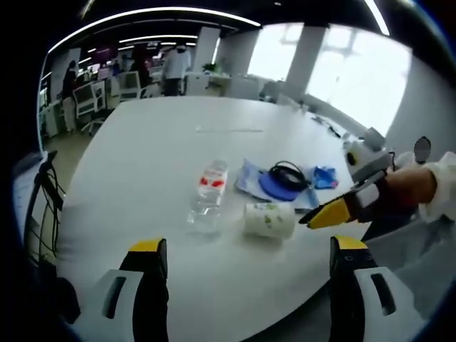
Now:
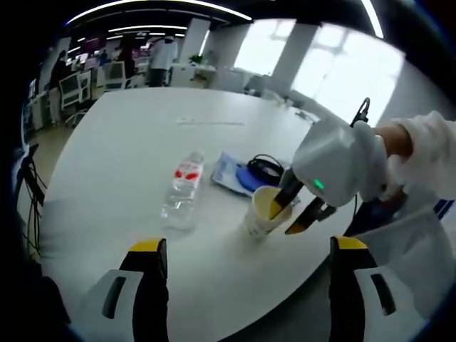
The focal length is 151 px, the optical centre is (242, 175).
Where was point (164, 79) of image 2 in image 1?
[180, 88]
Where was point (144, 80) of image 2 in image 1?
[159, 90]
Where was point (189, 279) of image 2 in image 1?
[214, 282]
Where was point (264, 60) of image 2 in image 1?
[277, 66]
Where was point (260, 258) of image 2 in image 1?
[283, 261]
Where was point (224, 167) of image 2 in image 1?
[247, 174]
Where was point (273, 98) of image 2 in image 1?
[289, 104]
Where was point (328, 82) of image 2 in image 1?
[341, 84]
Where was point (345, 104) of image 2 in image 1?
[359, 106]
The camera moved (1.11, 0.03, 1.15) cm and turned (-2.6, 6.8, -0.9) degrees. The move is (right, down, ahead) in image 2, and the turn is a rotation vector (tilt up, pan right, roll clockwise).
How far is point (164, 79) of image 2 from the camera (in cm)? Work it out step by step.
Same point in image 1: (180, 88)
Lens distortion: too large to triangulate
Depth ≈ 220.9 cm
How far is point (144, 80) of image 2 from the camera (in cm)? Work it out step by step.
Same point in image 1: (159, 90)
Lens distortion: too large to triangulate
Depth ≈ 199.6 cm
